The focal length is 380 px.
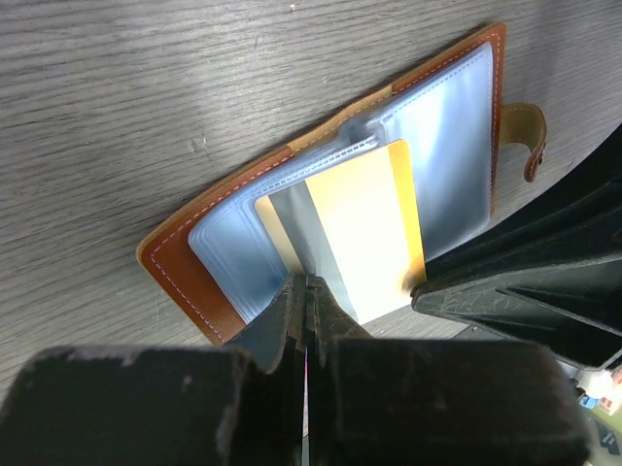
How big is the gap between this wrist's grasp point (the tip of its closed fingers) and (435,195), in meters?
0.068

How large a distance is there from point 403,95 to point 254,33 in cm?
5.6

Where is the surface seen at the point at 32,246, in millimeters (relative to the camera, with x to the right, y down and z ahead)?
(-73, 3, 98)

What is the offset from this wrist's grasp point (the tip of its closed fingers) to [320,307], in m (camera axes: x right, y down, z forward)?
(0.006, 0.001, -0.046)

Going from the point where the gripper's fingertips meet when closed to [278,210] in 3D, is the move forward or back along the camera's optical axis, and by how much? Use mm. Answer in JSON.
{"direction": "back", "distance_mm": 23}

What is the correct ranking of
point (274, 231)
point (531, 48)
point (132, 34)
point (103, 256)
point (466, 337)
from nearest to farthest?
point (132, 34)
point (103, 256)
point (274, 231)
point (531, 48)
point (466, 337)

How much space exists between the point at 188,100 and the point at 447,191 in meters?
0.115

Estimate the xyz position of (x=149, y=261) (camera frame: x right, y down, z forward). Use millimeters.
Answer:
(-49, 8, 114)

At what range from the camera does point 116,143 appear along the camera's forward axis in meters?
0.097

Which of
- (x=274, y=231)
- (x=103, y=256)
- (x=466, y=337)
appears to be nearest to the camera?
(x=103, y=256)

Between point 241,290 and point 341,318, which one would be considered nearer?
point 341,318

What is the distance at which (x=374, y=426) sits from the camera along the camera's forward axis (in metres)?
0.030

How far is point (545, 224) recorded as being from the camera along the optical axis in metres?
0.152

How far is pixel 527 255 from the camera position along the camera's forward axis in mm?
145

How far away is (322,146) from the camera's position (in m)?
0.125

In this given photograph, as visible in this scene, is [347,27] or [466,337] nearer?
[347,27]

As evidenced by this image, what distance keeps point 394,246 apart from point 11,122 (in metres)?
0.124

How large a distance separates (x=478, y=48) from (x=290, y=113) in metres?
0.080

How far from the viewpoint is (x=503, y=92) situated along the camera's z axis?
0.571 feet

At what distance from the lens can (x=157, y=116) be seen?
10.0 centimetres

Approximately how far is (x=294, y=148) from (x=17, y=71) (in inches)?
2.86

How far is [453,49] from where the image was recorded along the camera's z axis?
5.49 inches

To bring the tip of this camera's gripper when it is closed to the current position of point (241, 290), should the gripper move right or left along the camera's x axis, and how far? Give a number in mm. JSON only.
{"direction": "left", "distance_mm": 22}

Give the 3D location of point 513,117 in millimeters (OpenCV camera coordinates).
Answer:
(95, -55, 177)

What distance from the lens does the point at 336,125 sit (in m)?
0.130

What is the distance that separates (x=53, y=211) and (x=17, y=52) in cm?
3.7
